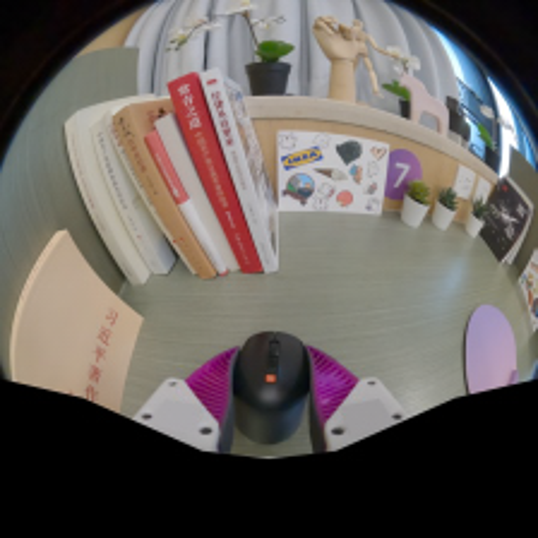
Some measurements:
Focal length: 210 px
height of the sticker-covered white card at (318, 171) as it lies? 14 centimetres
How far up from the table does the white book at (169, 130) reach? 20 centimetres
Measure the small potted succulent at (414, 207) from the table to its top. 9 centimetres
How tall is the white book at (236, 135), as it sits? 22 centimetres
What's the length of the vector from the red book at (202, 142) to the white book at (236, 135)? 3 centimetres
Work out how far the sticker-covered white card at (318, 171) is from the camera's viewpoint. 33 centimetres
